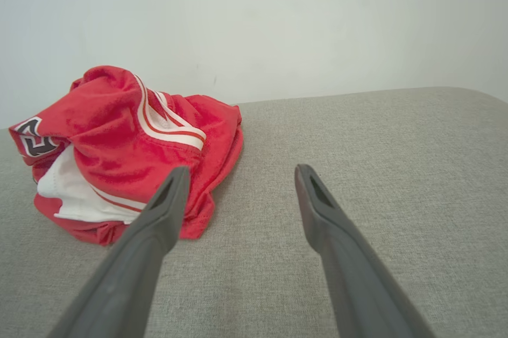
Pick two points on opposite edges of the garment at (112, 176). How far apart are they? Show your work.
Actual size ≈ 14.2 cm
Endpoints: (91, 242), (143, 83)
Apparent size = √((143 − 91)² + (242 − 83)²) = 167 px
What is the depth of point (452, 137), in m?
0.29
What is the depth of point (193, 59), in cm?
58.5
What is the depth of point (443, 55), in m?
0.55
